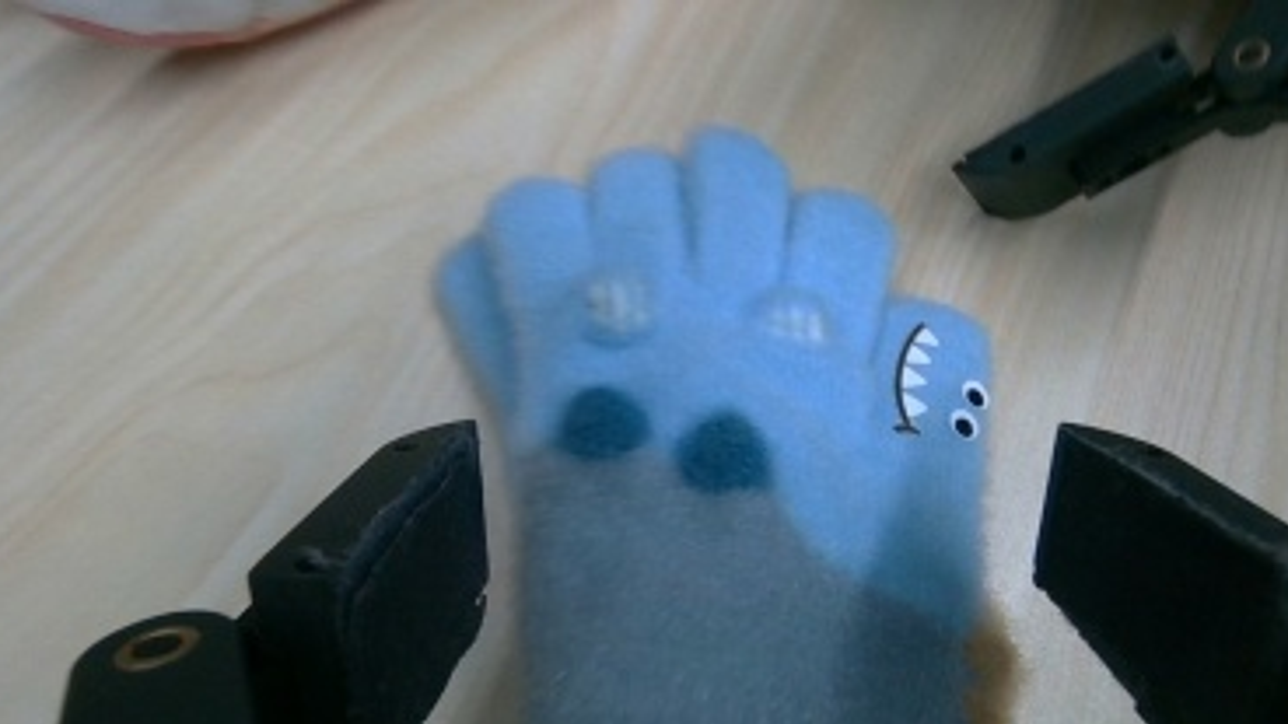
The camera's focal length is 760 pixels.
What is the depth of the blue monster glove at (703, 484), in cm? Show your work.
True size ≈ 7.0 cm
Edges: (516, 484), (981, 484)
Size in the image = 981 - 516 = 465 px
Depth = focal length × true size / size in the image = 760 × 7.0 / 465 = 11.4 cm
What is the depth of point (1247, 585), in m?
0.066
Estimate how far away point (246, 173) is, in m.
0.147
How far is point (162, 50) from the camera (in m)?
0.157
